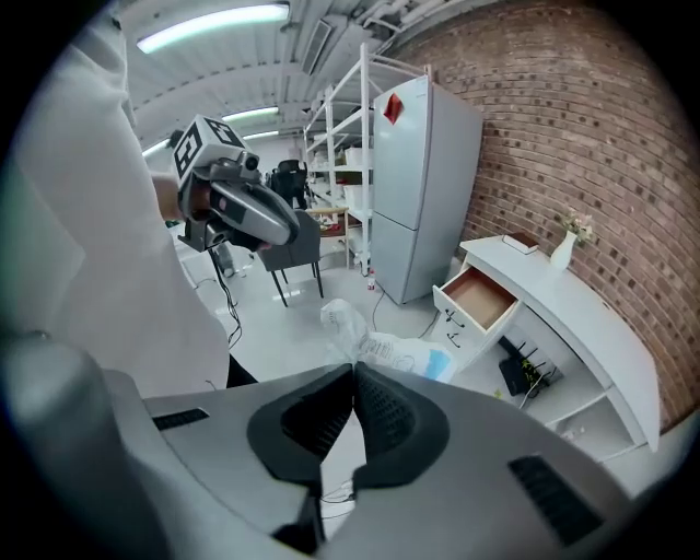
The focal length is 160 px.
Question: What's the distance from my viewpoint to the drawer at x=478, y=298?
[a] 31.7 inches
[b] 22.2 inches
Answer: a

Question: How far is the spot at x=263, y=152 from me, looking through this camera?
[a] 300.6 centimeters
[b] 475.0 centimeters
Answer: b

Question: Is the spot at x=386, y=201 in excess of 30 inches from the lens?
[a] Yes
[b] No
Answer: a

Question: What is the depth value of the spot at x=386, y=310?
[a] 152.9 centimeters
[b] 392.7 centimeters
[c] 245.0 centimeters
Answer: a

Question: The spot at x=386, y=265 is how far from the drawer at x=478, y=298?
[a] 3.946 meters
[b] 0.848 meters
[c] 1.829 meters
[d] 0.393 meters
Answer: b

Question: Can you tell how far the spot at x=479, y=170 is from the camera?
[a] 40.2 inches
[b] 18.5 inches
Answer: a

